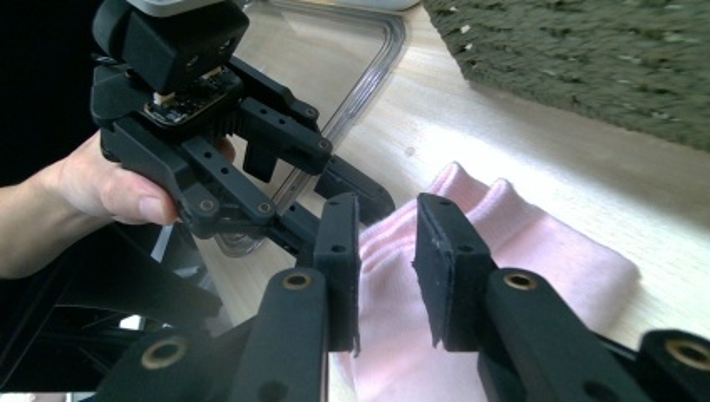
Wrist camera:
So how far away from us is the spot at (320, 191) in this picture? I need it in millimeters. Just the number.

189

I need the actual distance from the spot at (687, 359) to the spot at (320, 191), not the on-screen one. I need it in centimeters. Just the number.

15.5

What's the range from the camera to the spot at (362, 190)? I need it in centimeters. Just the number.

17.5

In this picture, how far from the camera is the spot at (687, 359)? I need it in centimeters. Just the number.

5.1

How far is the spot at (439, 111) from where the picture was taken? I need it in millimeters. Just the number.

196

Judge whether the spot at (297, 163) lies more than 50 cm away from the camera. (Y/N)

N

